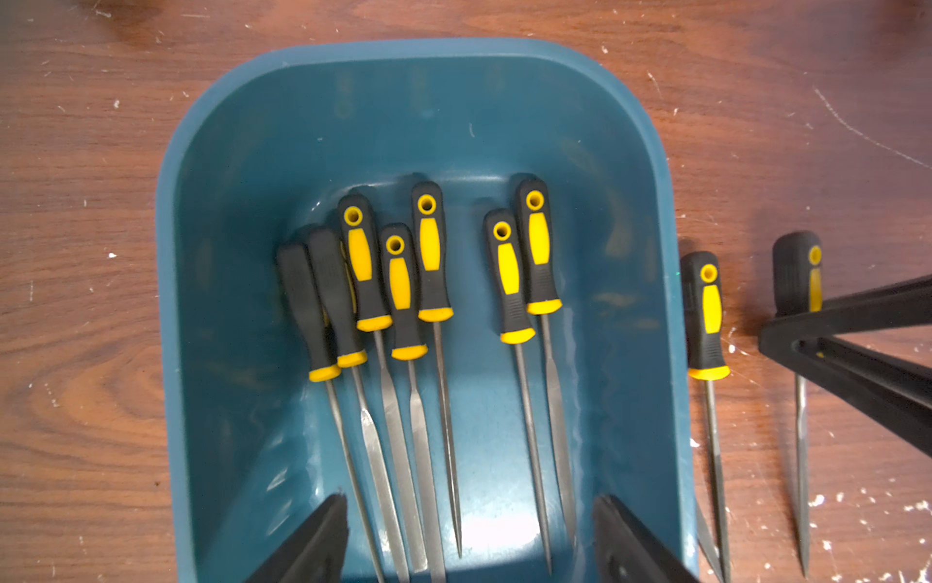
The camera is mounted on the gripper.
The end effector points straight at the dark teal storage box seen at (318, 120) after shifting 6cm left and 9cm up.
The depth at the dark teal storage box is 12cm.
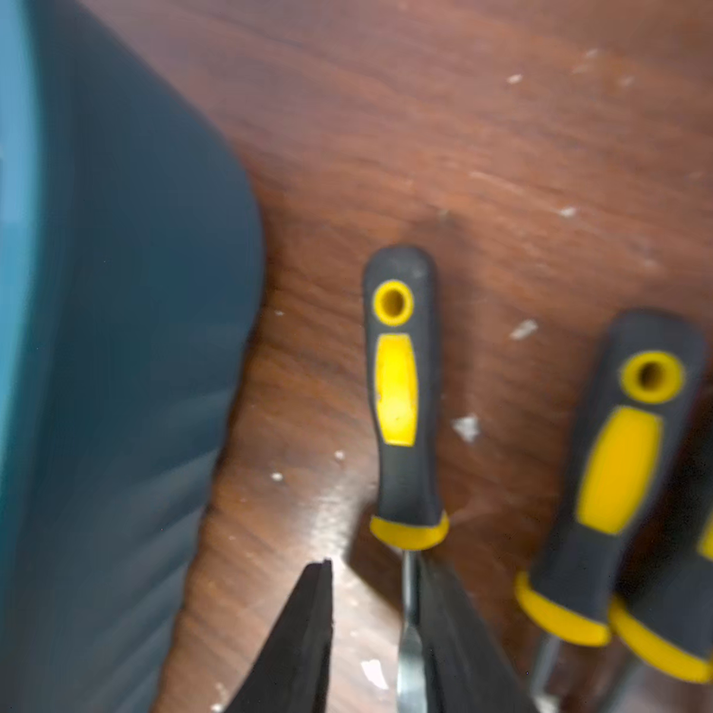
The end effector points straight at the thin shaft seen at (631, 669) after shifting 6cm right and 1cm down.
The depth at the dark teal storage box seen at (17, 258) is 5cm.
